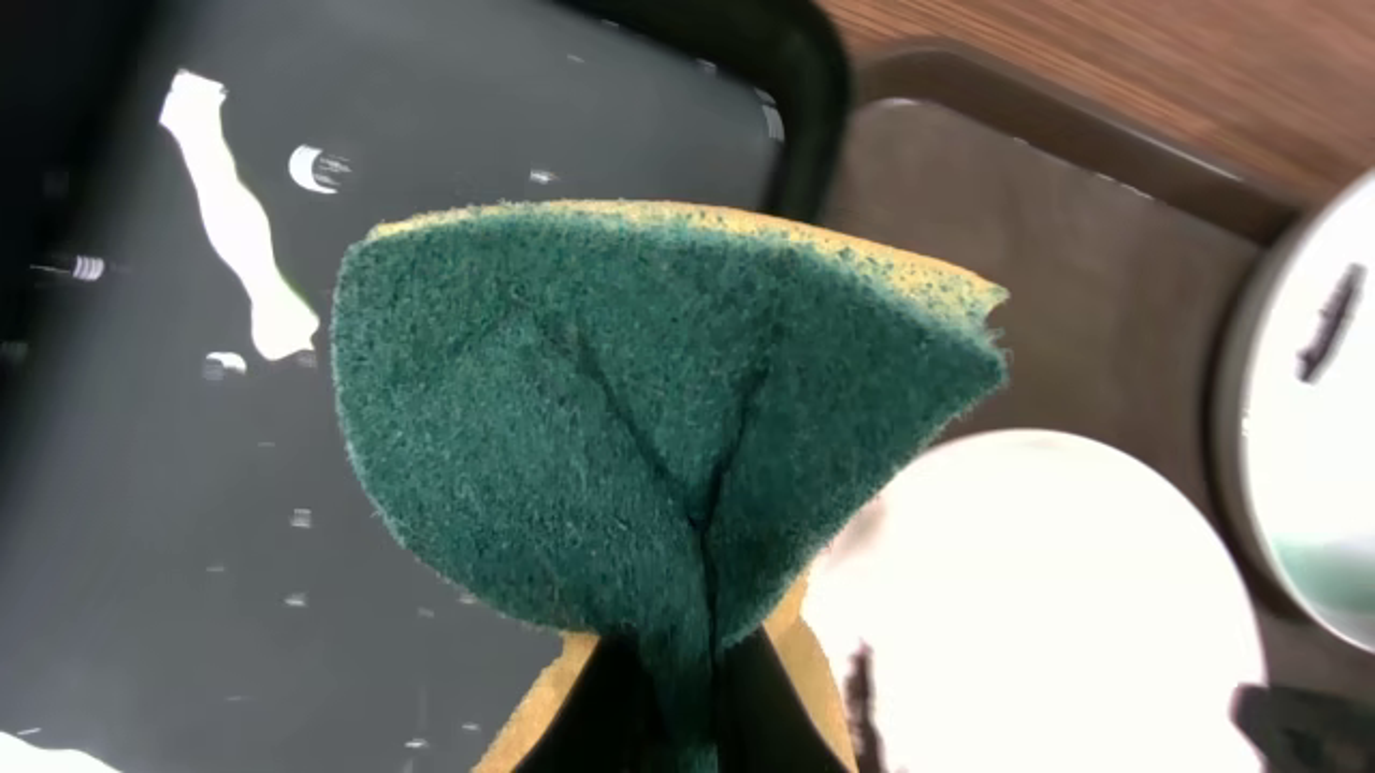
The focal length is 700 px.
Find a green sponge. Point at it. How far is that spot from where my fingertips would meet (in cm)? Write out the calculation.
Where the fingertips would meet: at (681, 635), depth: about 9.5 cm
Green sponge: at (647, 378), depth: about 7.3 cm
Forward = object depth - fingertip depth = 7.3 - 9.5 = -2.2 cm
Right of the fingertips: about -0.3 cm
Down from the fingertips: about -3.5 cm
Distance = sqrt(forward^2 + right^2 + down^2) = sqrt((-2.2)^2 + (-0.3)^2 + (-3.5)^2) = 4.1 cm
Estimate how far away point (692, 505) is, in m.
0.075
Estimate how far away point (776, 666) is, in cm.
7.2
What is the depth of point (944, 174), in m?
0.234
